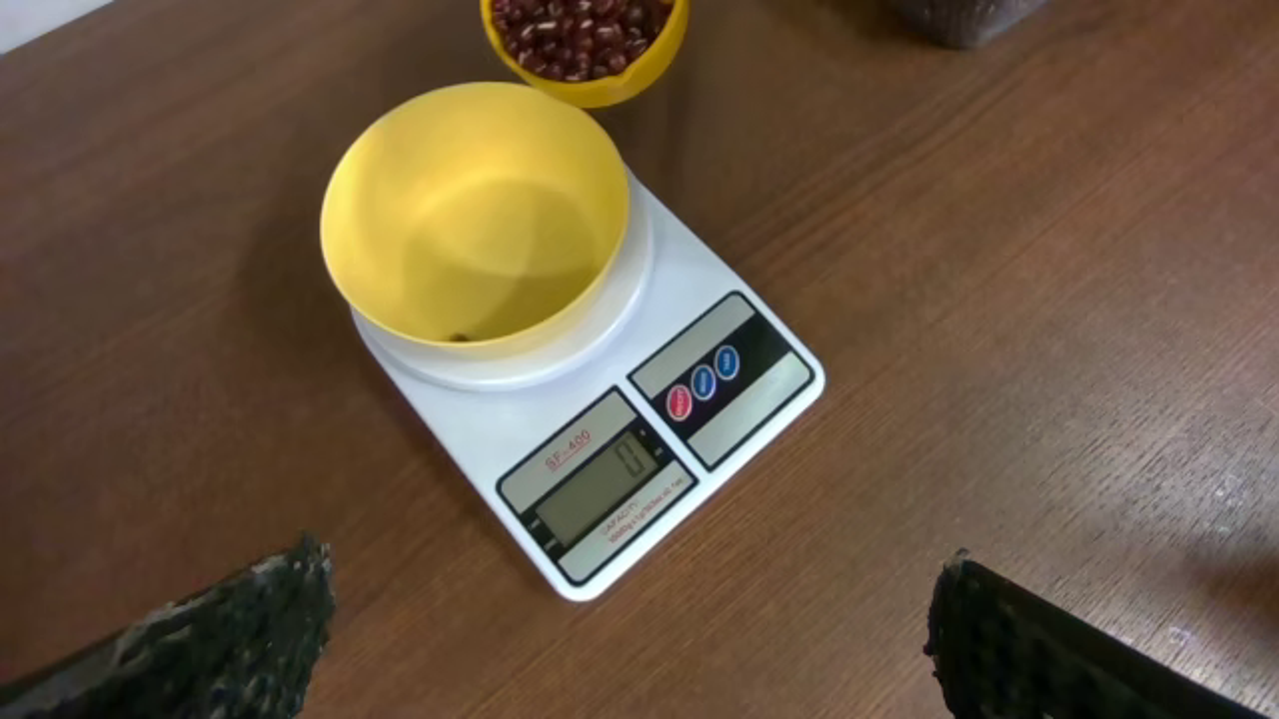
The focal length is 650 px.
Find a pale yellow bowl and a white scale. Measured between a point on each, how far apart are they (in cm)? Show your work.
Pale yellow bowl: pixel (476, 200), depth ≈ 30.1 cm
White scale: pixel (596, 430), depth ≈ 28.1 cm
Offset in the image plane ≈ 11.9 cm
Depth offset = 30.1 - 28.1 = 2.0 cm
Straight-line distance = sqrt(offset in the image plane^2 + depth offset^2) = sqrt(11.9^2 + 2.0^2) = 12.1 cm
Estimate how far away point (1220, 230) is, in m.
0.340
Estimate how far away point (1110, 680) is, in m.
0.064
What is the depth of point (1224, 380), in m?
0.310
